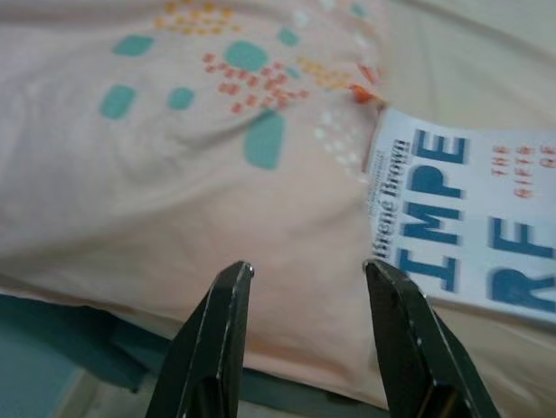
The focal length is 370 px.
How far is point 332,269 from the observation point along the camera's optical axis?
8.50 inches

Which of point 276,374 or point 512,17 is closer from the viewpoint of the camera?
point 276,374

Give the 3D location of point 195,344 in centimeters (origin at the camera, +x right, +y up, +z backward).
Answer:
(-1.7, -2.7, -7.3)

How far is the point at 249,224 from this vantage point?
0.676 feet

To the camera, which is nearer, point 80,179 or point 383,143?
point 80,179

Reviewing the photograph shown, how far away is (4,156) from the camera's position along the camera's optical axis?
0.671 feet

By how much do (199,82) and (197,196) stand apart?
73mm

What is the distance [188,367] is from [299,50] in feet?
0.824

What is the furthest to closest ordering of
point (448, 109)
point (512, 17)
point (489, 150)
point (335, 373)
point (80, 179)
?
point (512, 17)
point (448, 109)
point (489, 150)
point (335, 373)
point (80, 179)

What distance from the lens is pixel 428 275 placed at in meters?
0.260

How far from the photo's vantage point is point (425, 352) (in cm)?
7.0

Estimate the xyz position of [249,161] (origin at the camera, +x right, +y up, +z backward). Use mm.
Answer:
(-17, 27, -211)

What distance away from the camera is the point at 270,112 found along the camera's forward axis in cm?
22.6

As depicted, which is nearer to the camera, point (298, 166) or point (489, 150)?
point (298, 166)

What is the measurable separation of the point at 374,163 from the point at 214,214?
147 mm

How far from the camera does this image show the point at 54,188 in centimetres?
20.2

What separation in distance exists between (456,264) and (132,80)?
24.7 centimetres

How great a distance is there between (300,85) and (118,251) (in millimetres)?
156

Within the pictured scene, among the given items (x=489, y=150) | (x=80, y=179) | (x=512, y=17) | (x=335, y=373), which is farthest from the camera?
(x=512, y=17)

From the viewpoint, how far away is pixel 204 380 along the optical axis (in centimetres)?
6.6

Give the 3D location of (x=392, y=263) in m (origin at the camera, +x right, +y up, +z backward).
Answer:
(0.084, -0.040, -0.267)

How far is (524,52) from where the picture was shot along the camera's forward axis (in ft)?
1.507

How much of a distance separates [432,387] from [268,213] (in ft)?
0.489
